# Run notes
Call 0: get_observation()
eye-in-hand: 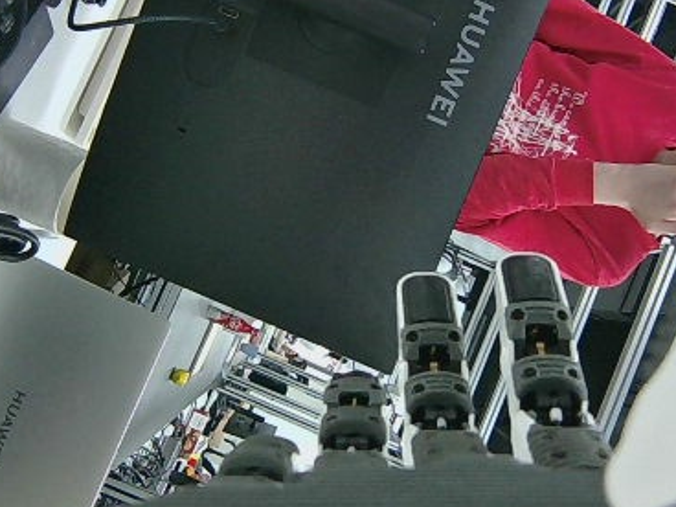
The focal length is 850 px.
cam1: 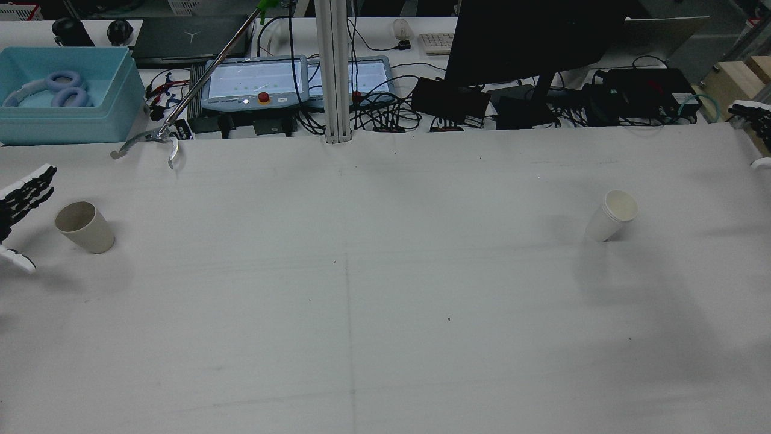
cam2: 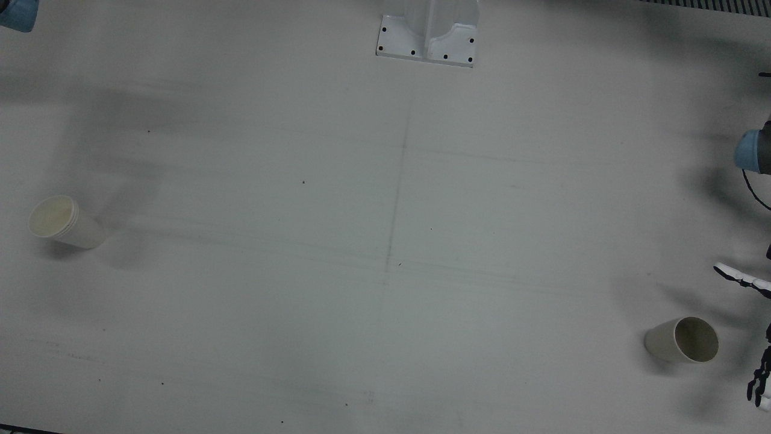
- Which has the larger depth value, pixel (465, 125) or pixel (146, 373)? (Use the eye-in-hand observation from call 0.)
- pixel (146, 373)
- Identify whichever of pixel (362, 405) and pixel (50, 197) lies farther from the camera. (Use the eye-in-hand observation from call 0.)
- pixel (50, 197)
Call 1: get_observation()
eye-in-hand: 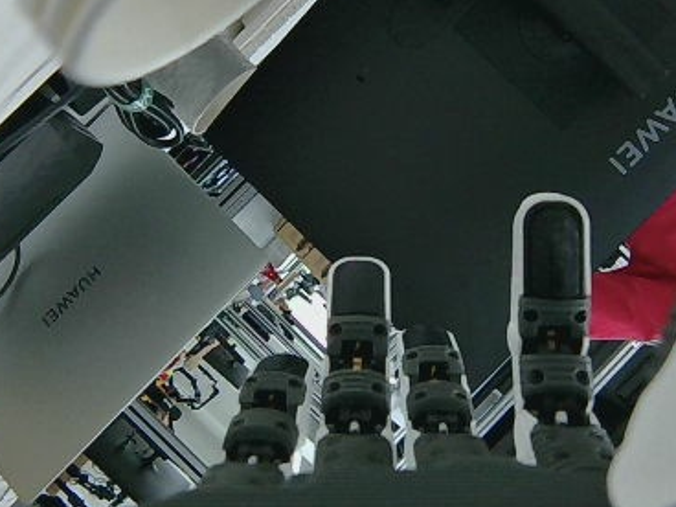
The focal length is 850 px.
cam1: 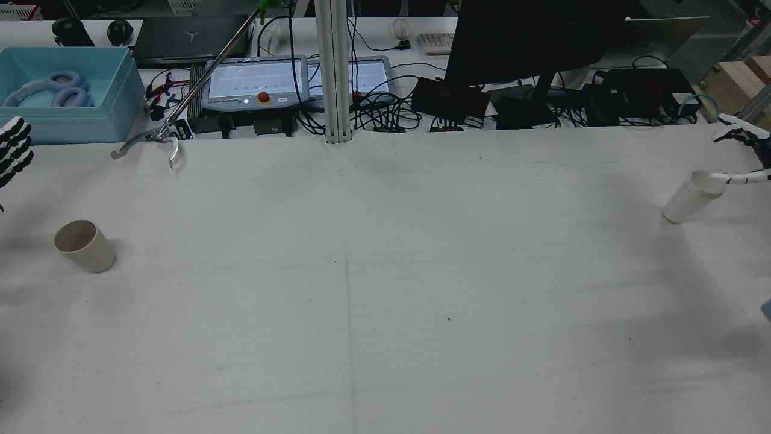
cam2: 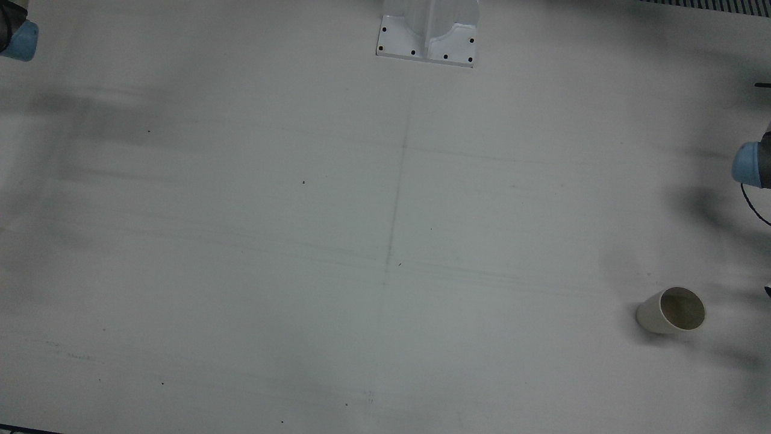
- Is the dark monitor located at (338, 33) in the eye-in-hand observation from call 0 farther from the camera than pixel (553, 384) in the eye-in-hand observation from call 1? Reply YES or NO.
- YES
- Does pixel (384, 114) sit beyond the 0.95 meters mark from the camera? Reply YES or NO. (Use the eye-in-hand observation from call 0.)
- NO
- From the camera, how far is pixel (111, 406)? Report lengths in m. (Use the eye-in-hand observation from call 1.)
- 0.76 meters
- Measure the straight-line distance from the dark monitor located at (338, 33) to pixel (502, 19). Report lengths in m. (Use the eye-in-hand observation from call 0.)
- 0.13 meters
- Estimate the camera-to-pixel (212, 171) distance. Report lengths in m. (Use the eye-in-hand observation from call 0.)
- 0.71 meters
